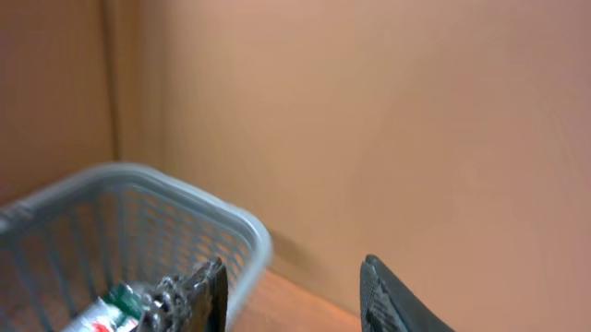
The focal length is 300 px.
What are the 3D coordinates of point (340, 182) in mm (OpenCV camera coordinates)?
(78, 28, 533)

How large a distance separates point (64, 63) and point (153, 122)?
0.656 ft

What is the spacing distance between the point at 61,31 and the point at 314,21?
355 mm

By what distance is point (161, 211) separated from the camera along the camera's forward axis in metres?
0.476

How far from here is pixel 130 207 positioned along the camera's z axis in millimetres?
480

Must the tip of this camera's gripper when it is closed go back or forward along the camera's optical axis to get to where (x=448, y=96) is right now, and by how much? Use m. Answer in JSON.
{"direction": "forward", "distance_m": 0.307}

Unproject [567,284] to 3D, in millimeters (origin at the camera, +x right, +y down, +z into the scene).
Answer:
(418, 182, 457)

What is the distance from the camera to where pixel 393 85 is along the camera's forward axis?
42.4 cm

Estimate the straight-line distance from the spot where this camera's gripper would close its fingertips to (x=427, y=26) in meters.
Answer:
0.388

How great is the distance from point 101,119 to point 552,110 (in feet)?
2.211

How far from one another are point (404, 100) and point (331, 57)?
0.123 metres

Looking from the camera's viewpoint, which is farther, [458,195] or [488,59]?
[458,195]

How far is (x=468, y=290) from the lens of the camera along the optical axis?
0.531 metres

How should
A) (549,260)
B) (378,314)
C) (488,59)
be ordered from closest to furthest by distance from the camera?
1. (378,314)
2. (488,59)
3. (549,260)

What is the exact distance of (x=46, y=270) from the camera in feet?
1.322

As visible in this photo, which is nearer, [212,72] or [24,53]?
[24,53]

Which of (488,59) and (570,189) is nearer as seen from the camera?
(488,59)

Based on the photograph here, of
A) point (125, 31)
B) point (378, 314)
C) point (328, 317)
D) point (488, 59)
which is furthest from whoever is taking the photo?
point (328, 317)

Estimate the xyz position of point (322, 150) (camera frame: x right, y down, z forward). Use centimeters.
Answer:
(4.6, -2.7, 52.0)

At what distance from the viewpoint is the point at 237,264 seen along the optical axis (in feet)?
1.486

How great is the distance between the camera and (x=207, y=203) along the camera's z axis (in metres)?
0.443

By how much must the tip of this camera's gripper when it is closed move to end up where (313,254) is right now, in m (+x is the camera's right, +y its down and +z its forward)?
(0.038, 0.154, 0.541)

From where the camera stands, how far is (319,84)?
1.534 feet

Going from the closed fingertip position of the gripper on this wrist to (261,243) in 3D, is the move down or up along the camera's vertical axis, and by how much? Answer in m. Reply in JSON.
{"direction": "down", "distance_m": 0.067}

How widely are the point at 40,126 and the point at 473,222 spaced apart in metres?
0.672

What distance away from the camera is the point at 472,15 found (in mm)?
352

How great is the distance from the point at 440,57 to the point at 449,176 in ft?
0.580
